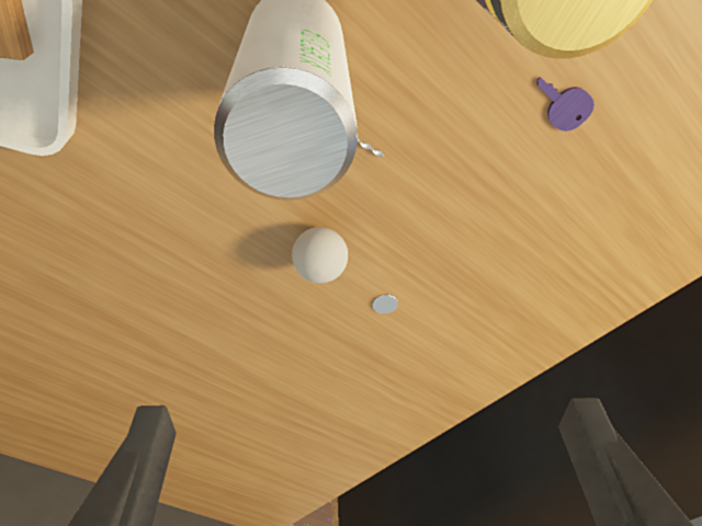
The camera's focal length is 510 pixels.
How much farther forward along the tool axis is the coin seen at x=385, y=304 than the fingertips? Roughly is fine.
23cm
How much lateral travel brings the tool tip in line with the key seen at x=567, y=105? Roughly is fine.
right by 14cm
the ball seen at x=319, y=254 less than 50cm from the end effector fingertips
yes
Which of the surface at x=350, y=433 and the can seen at x=289, y=103 has the smaller distance to the fingertips?
the can seen at x=289, y=103
How far past the fingertips, in the pointing direction, is the key seen at x=567, y=105? Roughly is fine.
24cm
Relative to the hand, does the surface at x=525, y=115 fall on the left or right?
right
If the end effector travels 12cm straight along where it's pointed, does it stop short of the surface at x=369, y=160?
yes
Does the coin seen at x=385, y=304 appear on the right-hand side relative to the gripper?
yes
